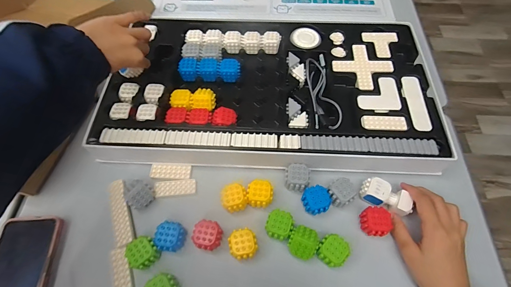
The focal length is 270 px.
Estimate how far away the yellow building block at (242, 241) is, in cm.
37.0
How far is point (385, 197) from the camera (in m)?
0.38
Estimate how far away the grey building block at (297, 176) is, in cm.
40.7
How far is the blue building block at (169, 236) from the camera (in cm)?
37.5
